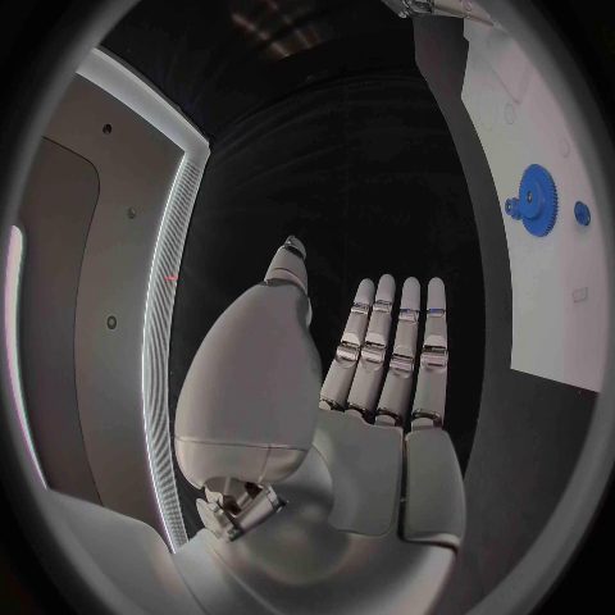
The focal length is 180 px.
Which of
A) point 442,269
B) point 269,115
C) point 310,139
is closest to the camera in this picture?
point 442,269

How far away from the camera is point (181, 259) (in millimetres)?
930

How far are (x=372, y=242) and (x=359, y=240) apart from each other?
1.54 inches

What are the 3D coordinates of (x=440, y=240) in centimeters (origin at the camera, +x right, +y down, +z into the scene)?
(36.4, -15.3, 39.4)

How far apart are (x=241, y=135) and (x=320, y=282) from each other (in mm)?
1004

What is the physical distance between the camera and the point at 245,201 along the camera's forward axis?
727mm

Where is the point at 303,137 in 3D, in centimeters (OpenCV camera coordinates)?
(-3.0, -61.5, 64.5)

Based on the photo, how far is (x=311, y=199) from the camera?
58.1 cm

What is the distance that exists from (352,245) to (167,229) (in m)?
1.121

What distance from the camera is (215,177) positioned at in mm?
893

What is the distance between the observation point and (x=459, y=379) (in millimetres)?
347

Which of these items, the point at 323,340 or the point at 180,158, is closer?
the point at 323,340

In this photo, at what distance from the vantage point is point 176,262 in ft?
2.987

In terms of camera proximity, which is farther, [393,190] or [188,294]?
[188,294]

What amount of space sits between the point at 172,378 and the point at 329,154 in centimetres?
125.6

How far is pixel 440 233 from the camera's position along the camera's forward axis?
0.395 metres

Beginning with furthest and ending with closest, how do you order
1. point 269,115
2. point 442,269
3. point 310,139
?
point 269,115 > point 310,139 > point 442,269

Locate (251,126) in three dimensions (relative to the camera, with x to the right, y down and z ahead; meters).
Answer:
(-0.362, -0.914, 0.834)

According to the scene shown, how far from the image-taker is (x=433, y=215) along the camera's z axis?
0.407m

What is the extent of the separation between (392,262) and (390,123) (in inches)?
18.99

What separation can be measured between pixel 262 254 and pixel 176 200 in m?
0.842

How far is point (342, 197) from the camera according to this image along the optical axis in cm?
53.4

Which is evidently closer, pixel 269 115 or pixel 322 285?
pixel 322 285
